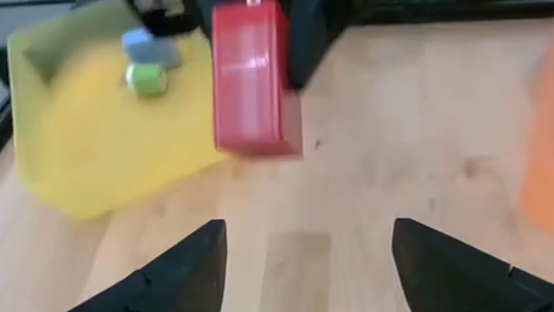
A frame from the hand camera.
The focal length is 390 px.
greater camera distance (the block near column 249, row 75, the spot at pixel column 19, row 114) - the spot at pixel column 19, row 114
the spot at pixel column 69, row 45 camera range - 46 centimeters
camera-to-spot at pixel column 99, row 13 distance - 46 centimeters
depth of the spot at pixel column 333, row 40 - 19 centimeters
